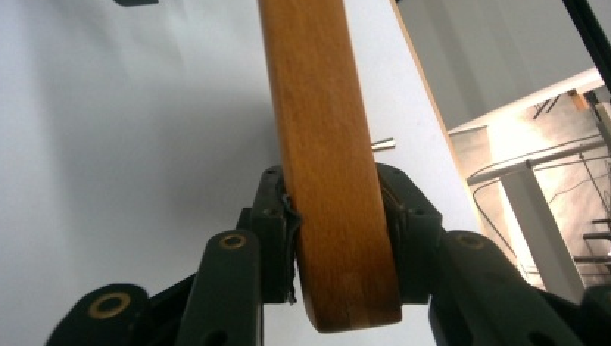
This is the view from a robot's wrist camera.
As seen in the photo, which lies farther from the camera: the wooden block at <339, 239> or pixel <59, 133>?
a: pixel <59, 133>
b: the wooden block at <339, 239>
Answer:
a
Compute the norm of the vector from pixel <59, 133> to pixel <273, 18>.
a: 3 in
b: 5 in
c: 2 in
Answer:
b
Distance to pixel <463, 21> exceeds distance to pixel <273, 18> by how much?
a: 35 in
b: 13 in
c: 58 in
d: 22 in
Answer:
c
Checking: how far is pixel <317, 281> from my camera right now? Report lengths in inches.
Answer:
3 in
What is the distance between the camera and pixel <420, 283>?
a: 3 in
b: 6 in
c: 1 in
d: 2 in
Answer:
a
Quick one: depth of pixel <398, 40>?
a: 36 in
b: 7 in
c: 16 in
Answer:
c
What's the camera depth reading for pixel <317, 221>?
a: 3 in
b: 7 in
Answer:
a
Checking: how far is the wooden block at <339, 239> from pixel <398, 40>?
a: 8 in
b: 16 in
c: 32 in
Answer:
b
